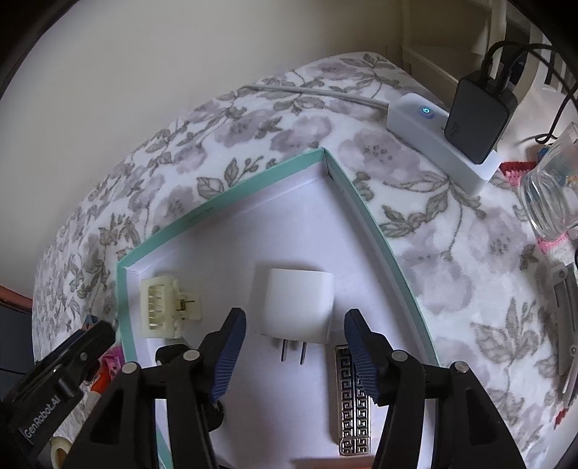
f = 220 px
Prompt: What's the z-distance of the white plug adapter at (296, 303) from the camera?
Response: It's about 0.126m away.

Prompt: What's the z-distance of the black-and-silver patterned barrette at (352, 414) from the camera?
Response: It's about 0.106m away.

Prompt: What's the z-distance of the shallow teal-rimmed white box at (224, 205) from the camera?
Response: It's about 0.177m away.

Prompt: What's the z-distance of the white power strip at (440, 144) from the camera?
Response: It's about 0.140m away.

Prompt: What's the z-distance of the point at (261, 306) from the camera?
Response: It's about 0.159m away.

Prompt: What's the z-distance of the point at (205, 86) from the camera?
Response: It's about 0.267m away.

